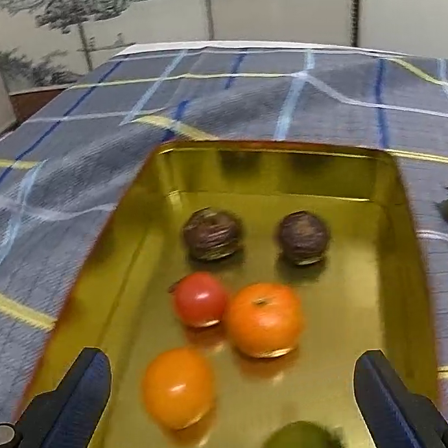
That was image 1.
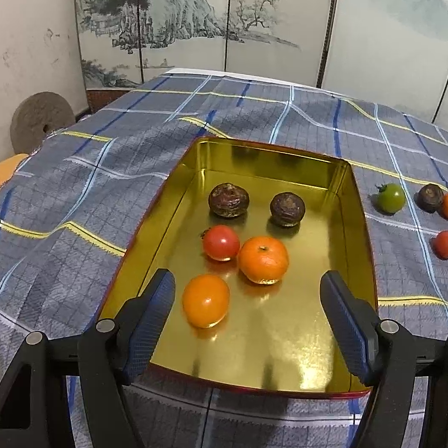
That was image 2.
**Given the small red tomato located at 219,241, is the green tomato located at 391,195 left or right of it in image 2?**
right

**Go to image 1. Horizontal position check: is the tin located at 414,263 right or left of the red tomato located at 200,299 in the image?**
right

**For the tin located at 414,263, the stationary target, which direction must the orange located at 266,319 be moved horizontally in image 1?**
right

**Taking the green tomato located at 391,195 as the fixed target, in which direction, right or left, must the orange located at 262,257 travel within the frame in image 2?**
right

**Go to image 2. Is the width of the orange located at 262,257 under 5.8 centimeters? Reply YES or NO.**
YES

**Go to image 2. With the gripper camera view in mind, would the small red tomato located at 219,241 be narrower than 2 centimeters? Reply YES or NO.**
NO

